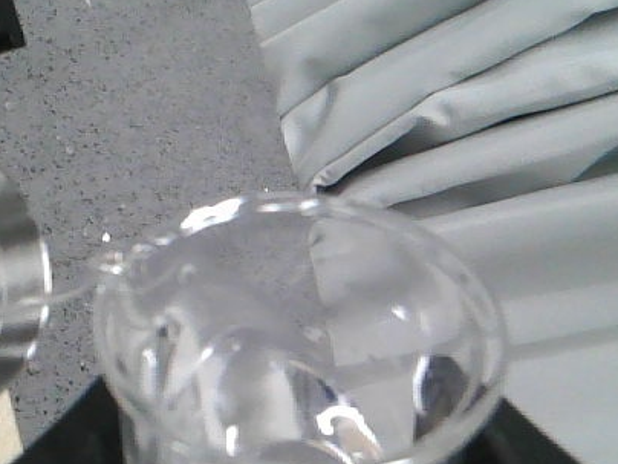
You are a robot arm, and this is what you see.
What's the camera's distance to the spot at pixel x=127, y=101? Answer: 18.1in
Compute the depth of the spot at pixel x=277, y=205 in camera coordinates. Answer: 6.7in
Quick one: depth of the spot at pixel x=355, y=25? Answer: 22.6in
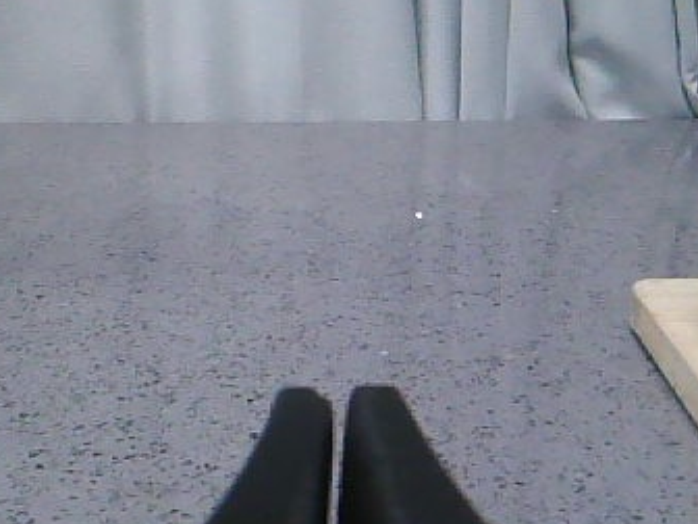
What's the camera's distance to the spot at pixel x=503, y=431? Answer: 13.3in
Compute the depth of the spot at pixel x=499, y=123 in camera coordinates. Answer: 27.9in
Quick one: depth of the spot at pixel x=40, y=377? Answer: 14.7in
